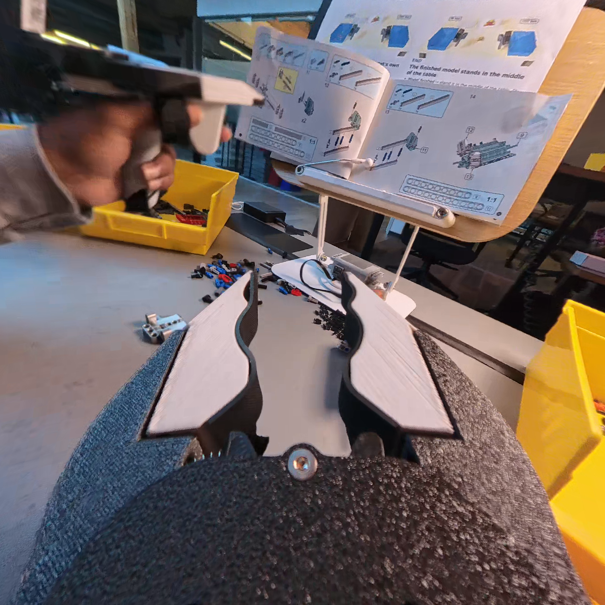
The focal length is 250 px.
is the grey table @ column 82, row 294 nearer to camera compared to the spot at pixel column 552, row 262
1) No
2) Yes
2) Yes

Please report the distance between the lens and the spot at pixel column 124, row 430.
1) 17 mm
2) 9 mm
3) 32 mm
4) 62 mm
4) 62 mm

Checking: how far is the spot at pixel column 408, row 270 from my camera right now?
1) 2144 mm
2) 573 mm
3) 1381 mm
4) 890 mm
1) 2144 mm

The spot at pixel column 124, row 430 from the grey table @ column 82, row 294, distance?
1) 192 mm
2) 306 mm
3) 121 mm
4) 486 mm
2) 306 mm

What distance separates the spot at pixel column 49, row 347 from the camera?
1) 117 mm
2) 33 mm
3) 62 mm
4) 220 mm
4) 220 mm

From this vantage point, how far off is the spot at pixel column 70, row 30?
1) 4486 mm
2) 10328 mm
3) 6807 mm
1) 4486 mm

